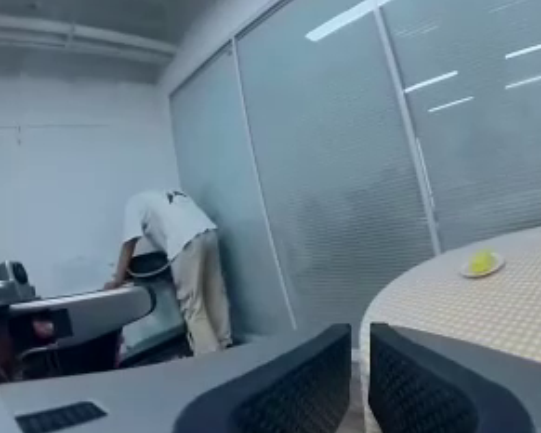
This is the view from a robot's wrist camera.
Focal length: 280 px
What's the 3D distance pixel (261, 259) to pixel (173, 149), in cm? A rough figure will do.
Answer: In the real scene, pixel (261, 259) and pixel (173, 149) are separated by 140 centimetres, point to point.
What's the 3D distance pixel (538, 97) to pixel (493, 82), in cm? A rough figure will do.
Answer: In the real scene, pixel (538, 97) and pixel (493, 82) are separated by 19 centimetres, point to point.
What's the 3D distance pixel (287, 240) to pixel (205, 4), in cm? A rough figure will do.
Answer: In the real scene, pixel (287, 240) and pixel (205, 4) are separated by 202 centimetres, point to point.
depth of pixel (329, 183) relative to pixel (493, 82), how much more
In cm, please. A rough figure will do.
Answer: With pixel (493, 82) set to zero depth, pixel (329, 183) sits at 67 centimetres.
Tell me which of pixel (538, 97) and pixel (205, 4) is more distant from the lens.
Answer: Between pixel (538, 97) and pixel (205, 4), the one lying at greater depth is pixel (205, 4).
